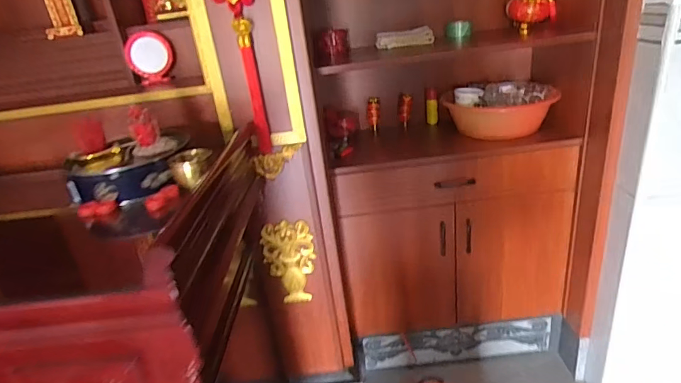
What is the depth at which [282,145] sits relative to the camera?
1.155 meters

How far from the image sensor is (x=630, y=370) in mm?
1375

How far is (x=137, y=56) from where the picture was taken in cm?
119.5

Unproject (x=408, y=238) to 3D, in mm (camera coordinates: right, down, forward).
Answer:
(234, 160, 1463)

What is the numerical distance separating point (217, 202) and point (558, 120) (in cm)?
113.3

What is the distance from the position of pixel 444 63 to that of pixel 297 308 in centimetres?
102.4

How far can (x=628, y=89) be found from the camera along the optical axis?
112.3 cm

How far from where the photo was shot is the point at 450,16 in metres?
1.561

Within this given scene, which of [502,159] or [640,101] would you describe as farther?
[502,159]

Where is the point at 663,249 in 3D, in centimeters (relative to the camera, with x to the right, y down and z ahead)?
(92.7, 16.7, 122.6)

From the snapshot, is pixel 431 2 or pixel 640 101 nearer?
pixel 640 101

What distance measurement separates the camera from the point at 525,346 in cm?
165.0

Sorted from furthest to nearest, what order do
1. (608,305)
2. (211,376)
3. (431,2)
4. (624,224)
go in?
(431,2)
(608,305)
(624,224)
(211,376)

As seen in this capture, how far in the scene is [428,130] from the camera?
167.5 cm

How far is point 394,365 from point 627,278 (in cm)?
86.7

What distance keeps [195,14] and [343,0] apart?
2.173ft

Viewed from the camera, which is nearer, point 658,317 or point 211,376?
point 211,376

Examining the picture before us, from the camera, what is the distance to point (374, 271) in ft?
4.925

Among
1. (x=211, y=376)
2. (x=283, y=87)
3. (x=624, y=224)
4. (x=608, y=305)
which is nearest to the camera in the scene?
(x=211, y=376)

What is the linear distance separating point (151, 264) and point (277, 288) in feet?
2.626

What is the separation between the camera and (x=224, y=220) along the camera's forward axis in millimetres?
823

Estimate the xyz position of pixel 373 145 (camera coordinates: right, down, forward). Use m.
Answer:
(0.130, -0.179, 1.678)

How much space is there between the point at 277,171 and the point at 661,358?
4.439 feet
